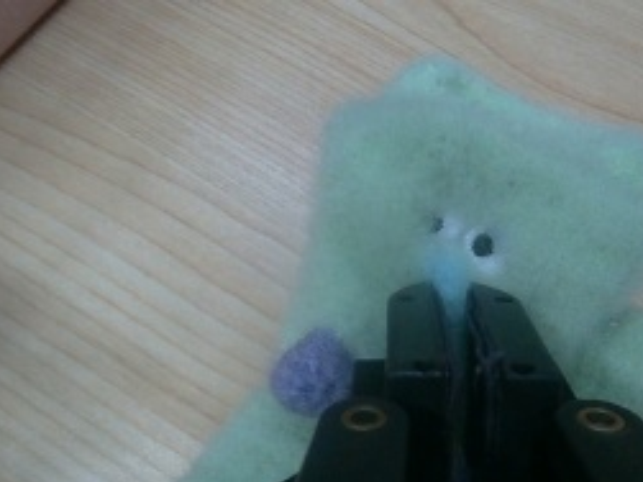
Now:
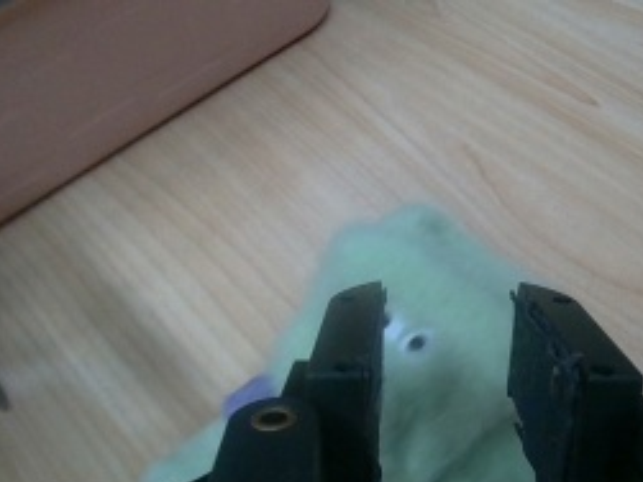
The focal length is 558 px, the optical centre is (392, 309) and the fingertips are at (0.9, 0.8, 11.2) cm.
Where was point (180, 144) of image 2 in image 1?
[57, 63]
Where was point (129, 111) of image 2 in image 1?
out of view
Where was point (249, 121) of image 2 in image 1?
[143, 15]
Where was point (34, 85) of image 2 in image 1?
out of view
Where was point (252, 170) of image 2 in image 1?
[167, 75]
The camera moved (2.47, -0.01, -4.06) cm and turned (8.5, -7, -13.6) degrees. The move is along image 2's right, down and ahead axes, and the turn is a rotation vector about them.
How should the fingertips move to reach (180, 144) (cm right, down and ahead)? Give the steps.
Match in image 1: (57, 63)
Lens distortion: small
Without the rotation = (57, 63) rotated by (-8.5, 7, 13.6) degrees = (208, 111)
Parallax in y = 111 - 144 = -33 px
Pixels from centre = 111 - 309 = -198 px
Depth = (focal length * move down - pixels from centre * move ahead) / parallax = (558 * (-0.01) - (-198) * (-4.06)) / (-33) = (-5.58 - 803.88) / (-33) = -809.46 / (-33) = 24.5 cm
Right of the camera = (x - centre x) * depth / focal length = (180 - 392) * 24.5 / 558 = -9.3 cm
Down from the camera = (y - centre y) * depth / focal length = (144 - 309) * 24.5 / 558 = -7.2 cm
From the fingertips = (right, down, depth) - fingertips = (-9.3, -7.2, 24.5) - (0.9, 0.8, 11.2) = (-10.2, -8.0, 13.3) cm
Between the fingers? no
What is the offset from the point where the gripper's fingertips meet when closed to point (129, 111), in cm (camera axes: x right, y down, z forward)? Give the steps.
Match in image 1: out of view, so can't triangulate
Depth ~ 22.4 cm
Right of the camera = (x - centre x) * depth / focal length = (129 - 392) * 22.4 / 558 = -10.6 cm
Down from the camera = (y - centre y) * depth / focal length = (111 - 309) * 22.4 / 558 = -7.9 cm
From the fingertips = (right, down, depth) - fingertips = (-10.6, -7.9, 22.4) - (0.9, 0.8, 11.2) = (-11.5, -8.7, 11.2) cm
Between the fingers? no
